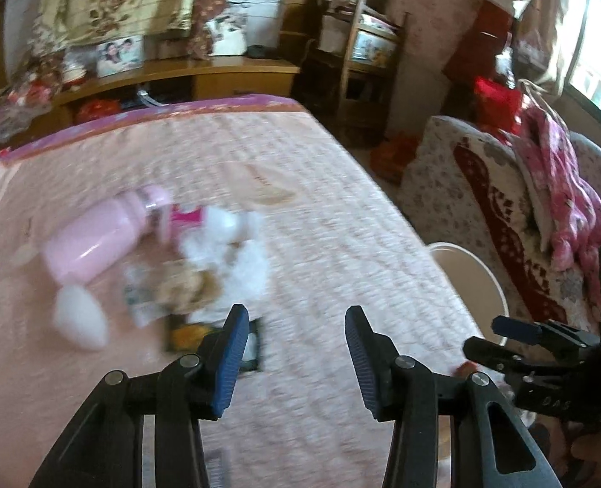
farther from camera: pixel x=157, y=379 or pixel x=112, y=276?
Pixel x=112, y=276
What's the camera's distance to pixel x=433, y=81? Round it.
Approx. 124cm
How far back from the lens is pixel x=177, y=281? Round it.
Approx. 19cm
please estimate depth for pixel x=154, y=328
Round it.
Approx. 21cm
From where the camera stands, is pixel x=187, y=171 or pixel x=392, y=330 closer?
Pixel x=392, y=330
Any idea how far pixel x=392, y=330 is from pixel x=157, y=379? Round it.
Approx. 25cm
